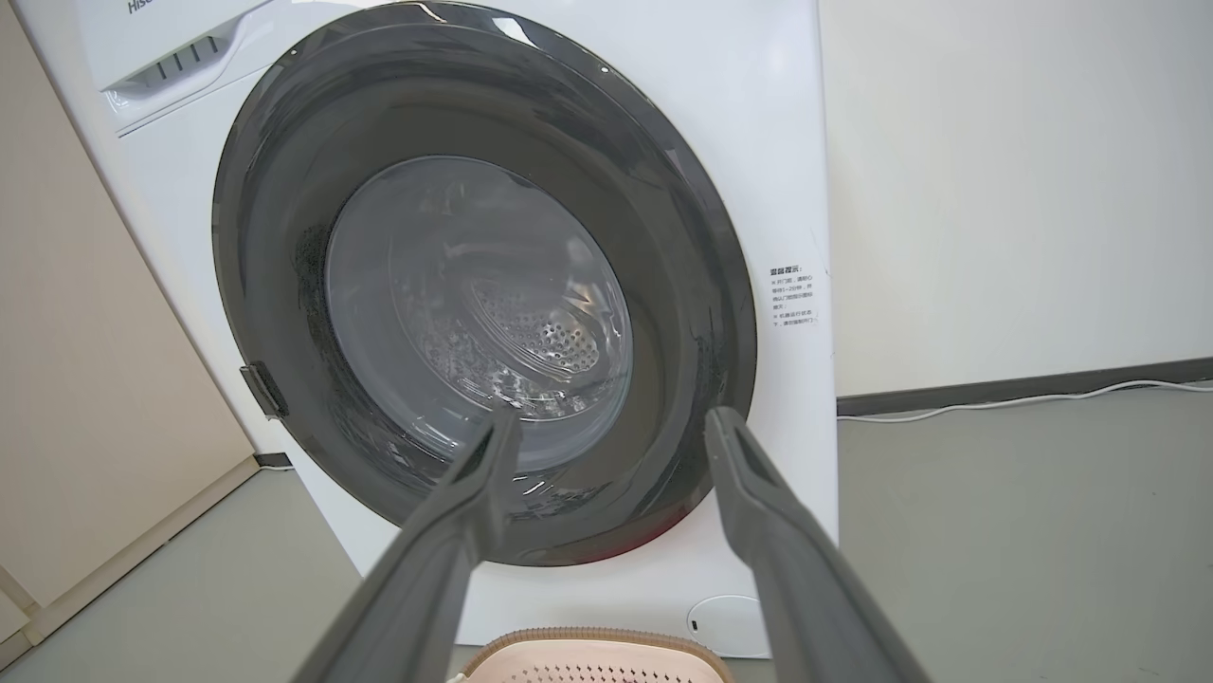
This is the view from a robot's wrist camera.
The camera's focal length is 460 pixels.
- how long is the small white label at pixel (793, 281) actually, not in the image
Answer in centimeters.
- That's around 4.4 centimeters.
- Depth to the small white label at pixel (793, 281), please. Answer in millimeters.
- That's 308 millimeters.
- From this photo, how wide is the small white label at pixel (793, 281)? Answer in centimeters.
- It measures about 3.1 centimeters.
